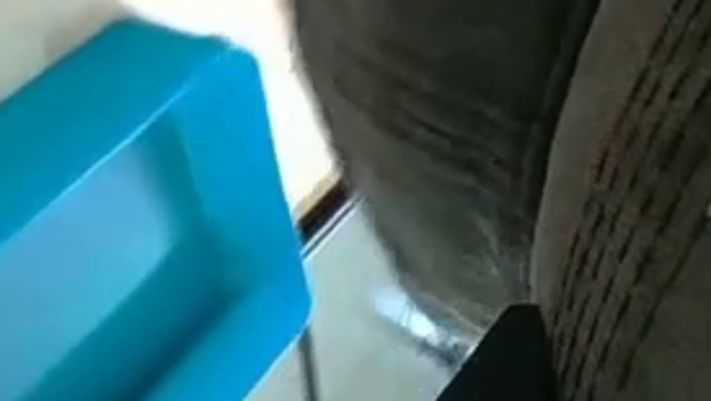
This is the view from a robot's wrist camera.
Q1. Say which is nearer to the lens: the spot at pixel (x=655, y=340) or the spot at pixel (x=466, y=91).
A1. The spot at pixel (x=655, y=340).

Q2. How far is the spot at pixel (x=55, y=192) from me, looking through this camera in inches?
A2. 13.7 inches.

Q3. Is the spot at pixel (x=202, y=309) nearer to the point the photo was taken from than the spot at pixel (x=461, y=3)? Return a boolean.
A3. False

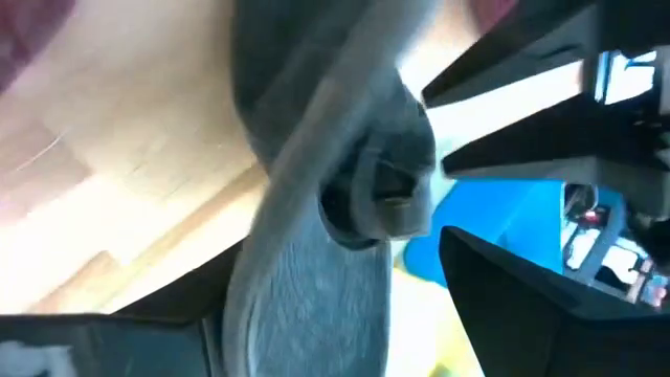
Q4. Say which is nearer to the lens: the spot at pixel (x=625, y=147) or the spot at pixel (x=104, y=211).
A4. The spot at pixel (x=625, y=147).

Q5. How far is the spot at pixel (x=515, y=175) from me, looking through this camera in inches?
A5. 5.6 inches.

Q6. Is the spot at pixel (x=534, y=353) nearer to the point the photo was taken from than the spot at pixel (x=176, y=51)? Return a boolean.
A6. True

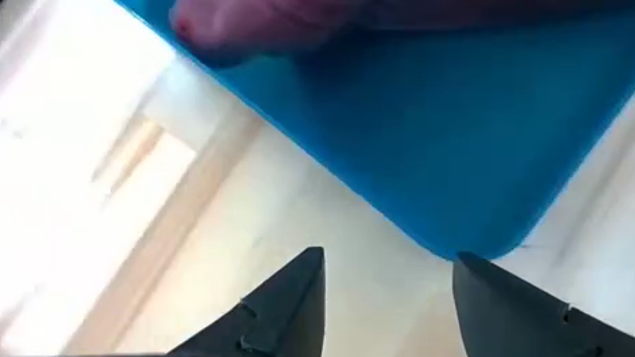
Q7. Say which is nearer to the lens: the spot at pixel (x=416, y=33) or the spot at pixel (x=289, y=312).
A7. The spot at pixel (x=289, y=312).

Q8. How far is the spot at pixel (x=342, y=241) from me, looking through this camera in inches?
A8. 7.6 inches.

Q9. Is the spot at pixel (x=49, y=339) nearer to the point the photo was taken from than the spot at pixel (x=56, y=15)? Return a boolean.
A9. True

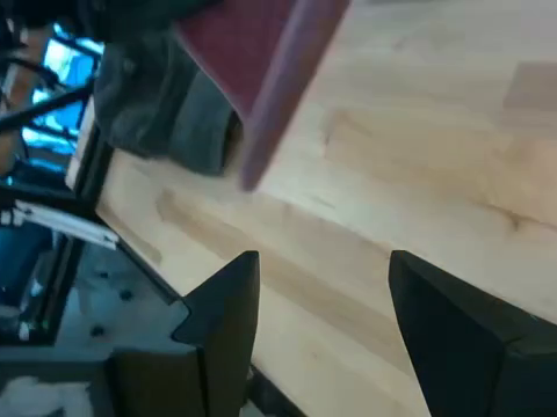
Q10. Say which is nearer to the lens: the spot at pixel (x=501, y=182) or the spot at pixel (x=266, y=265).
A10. The spot at pixel (x=501, y=182).

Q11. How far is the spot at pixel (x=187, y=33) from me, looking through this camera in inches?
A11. 7.6 inches.

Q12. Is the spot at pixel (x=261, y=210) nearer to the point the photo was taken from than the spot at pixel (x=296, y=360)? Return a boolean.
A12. False

